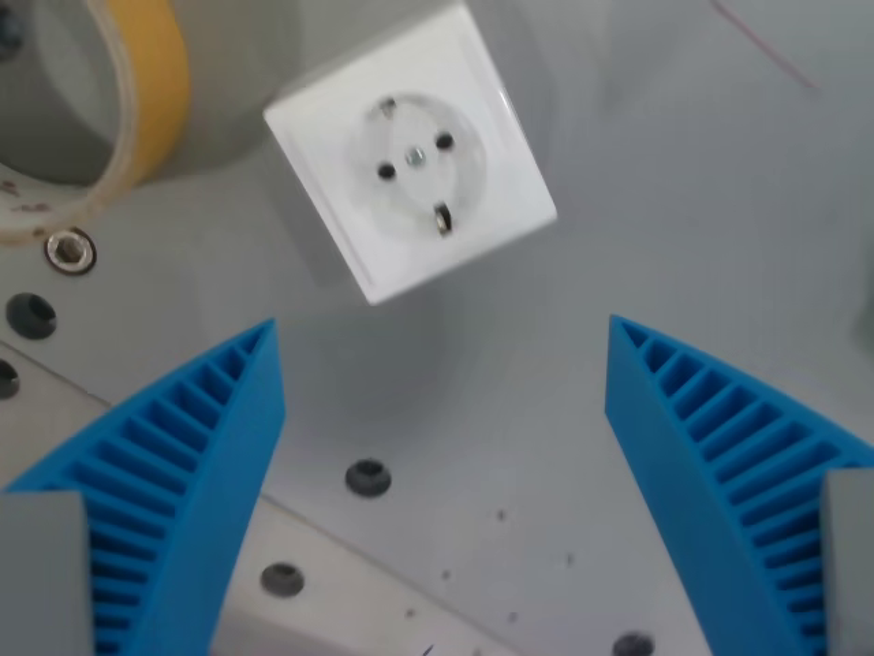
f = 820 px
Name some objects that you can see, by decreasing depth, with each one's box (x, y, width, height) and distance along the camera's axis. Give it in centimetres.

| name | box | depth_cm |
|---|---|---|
| white power socket | [265, 4, 291, 301] | 24.0 |
| yellow tape roll | [0, 0, 190, 243] | 22.4 |

